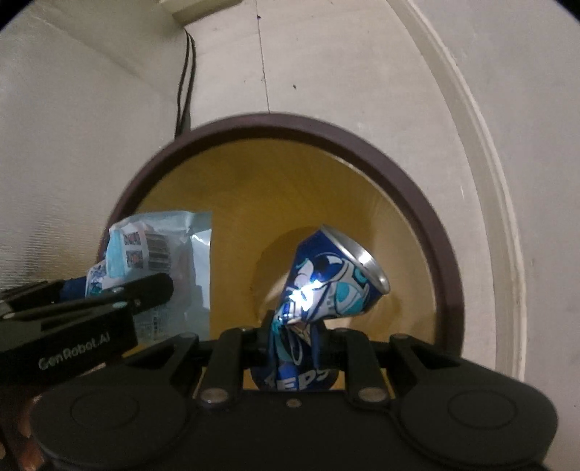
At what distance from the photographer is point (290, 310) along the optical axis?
0.350 ft

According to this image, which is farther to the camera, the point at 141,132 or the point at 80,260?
the point at 141,132

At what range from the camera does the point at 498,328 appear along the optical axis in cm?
32.1

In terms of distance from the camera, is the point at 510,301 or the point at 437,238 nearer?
the point at 437,238

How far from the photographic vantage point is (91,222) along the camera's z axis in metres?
0.266

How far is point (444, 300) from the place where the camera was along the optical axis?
0.437 ft

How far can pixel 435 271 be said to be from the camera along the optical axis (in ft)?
0.457

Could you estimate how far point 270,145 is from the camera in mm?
174

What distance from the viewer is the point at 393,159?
1.275 feet

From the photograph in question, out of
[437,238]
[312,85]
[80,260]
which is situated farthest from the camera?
[312,85]

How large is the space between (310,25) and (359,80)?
0.663 feet

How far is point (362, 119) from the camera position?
1.321 ft

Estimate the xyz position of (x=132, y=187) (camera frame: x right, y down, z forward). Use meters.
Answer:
(-0.115, -0.045, 0.161)

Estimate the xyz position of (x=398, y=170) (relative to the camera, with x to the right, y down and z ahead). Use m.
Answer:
(0.058, -0.046, 0.141)

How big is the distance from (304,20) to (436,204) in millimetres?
490

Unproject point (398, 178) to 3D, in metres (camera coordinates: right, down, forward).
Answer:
(0.058, -0.041, 0.141)

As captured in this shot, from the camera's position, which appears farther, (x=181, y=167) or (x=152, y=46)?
(x=152, y=46)

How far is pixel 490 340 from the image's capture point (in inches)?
13.14

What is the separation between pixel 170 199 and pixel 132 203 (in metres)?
0.031

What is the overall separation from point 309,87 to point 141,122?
299 millimetres

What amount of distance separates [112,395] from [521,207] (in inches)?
15.54

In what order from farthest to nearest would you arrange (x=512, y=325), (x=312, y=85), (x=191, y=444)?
(x=312, y=85), (x=512, y=325), (x=191, y=444)

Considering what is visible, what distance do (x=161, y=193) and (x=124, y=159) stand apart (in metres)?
0.228
